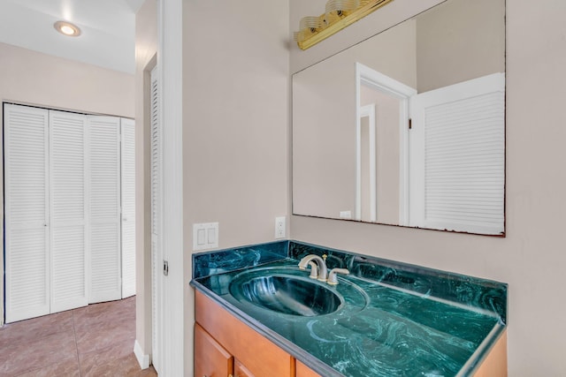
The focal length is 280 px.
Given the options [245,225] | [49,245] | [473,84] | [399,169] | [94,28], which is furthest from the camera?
[49,245]

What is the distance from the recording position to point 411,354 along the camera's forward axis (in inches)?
25.7

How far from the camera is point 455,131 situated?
984mm

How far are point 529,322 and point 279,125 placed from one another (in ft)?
4.22

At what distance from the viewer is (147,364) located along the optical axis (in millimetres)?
1888

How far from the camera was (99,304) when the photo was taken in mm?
2877

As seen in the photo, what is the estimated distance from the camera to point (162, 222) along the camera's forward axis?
3.86ft

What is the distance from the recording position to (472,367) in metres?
0.61

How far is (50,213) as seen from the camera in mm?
2660

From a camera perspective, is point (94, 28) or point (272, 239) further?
point (94, 28)

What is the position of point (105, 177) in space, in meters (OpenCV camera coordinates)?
(-1.87, -0.11, 2.90)

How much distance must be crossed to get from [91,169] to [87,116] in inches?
21.5

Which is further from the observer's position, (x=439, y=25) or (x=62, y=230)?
(x=62, y=230)

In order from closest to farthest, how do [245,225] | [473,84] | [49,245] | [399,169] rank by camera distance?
[473,84] < [399,169] < [245,225] < [49,245]

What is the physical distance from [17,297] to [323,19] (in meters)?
3.40

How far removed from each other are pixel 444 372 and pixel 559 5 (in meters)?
0.99

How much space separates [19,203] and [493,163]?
3499 millimetres

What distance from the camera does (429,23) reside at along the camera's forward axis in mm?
1026

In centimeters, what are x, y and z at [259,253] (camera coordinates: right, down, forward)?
(-12, 34, 143)

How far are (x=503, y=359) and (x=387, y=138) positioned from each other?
33.3 inches

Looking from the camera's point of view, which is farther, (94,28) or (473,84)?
(94,28)

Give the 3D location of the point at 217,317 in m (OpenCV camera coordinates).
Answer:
(-0.24, 0.48, 1.02)

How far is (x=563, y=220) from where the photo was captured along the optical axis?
0.74m
